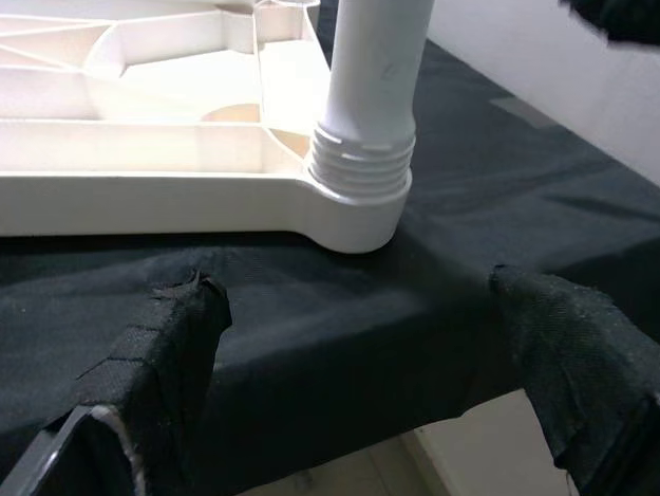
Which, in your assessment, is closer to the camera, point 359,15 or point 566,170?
point 359,15

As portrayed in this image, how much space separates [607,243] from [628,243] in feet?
0.047

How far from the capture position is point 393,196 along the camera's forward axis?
213 mm

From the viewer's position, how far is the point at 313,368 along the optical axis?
0.192 m

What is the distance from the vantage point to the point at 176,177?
204 millimetres

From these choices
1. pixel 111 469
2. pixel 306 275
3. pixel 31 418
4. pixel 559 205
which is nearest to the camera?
pixel 111 469

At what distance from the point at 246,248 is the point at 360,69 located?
109 mm

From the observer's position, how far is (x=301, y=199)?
21.9cm

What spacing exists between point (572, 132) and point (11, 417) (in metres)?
0.444

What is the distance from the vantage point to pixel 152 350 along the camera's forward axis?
6.8 cm

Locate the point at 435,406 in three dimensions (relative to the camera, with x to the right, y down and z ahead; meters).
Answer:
(0.059, 0.089, 0.240)

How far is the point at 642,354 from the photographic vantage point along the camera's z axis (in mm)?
64

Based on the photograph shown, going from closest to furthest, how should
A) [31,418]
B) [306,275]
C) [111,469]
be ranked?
[111,469] < [31,418] < [306,275]

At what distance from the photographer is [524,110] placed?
41.6 centimetres

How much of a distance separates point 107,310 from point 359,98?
0.474 ft

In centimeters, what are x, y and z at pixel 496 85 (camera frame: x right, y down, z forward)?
(17.8, -17.4, 45.3)

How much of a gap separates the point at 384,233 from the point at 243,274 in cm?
7.7

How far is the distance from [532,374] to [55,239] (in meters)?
0.225

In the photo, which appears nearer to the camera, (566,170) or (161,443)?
(161,443)

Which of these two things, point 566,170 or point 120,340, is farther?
point 566,170

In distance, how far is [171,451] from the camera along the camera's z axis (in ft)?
0.234

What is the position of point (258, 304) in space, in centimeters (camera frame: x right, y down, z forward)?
(-3.4, 2.7, 20.4)

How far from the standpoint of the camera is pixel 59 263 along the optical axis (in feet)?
0.676
